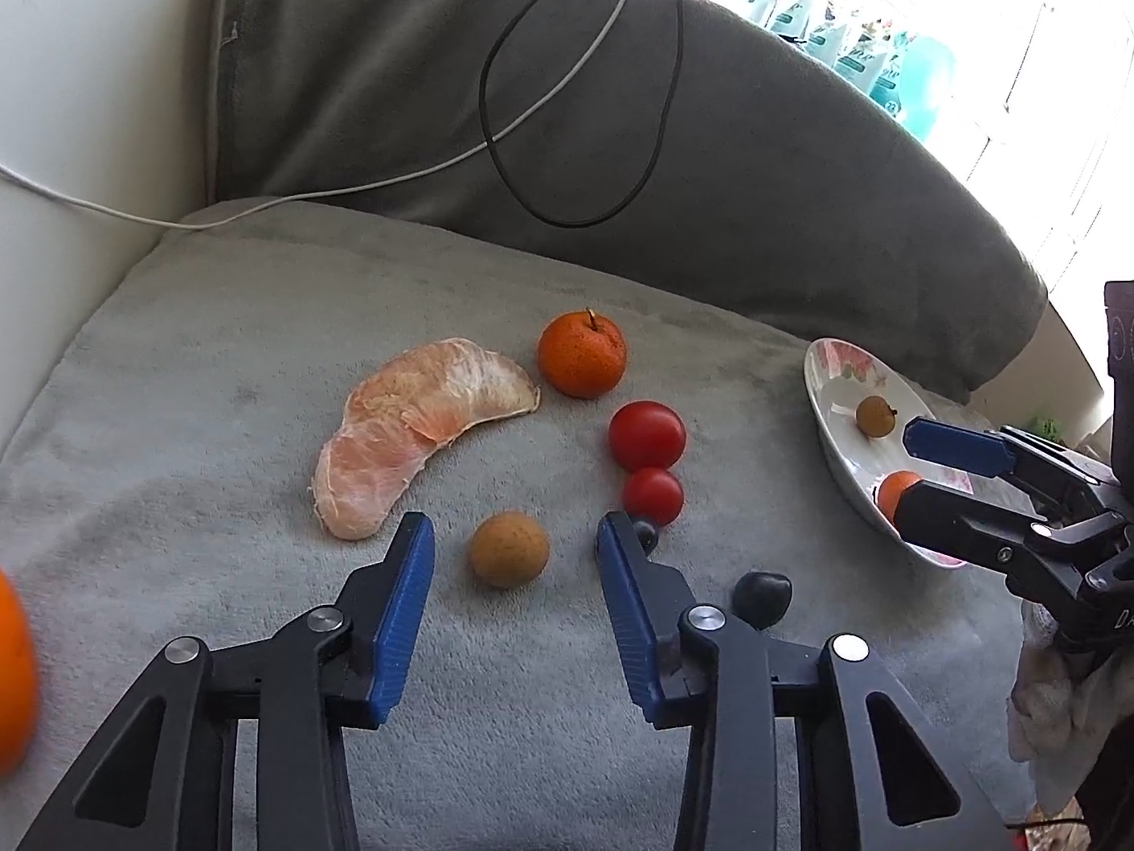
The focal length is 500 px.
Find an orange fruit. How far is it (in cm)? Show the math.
Position in the image: (581, 347)
Edges: (551, 322), (614, 385)
Size in pixels = sqrt((614 - 551)**2 + (385 - 322)**2) = 89 px
Real size ~ 4.0 cm
Distance = focal length * real size / size in pixels = 500 * 4.0 / 89 = 22.5 cm
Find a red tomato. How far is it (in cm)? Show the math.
Position in the image: (648, 434)
Edges: (608, 436), (685, 436)
Size in pixels = 685 - 608 = 77 px
Real size ~ 3.3 cm
Distance = focal length * real size / size in pixels = 500 * 3.3 / 77 = 21.4 cm
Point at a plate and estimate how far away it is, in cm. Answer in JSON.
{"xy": [840, 373], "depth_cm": 28.9}
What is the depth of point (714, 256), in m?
0.324
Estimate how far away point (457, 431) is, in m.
0.183
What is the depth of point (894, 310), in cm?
35.0
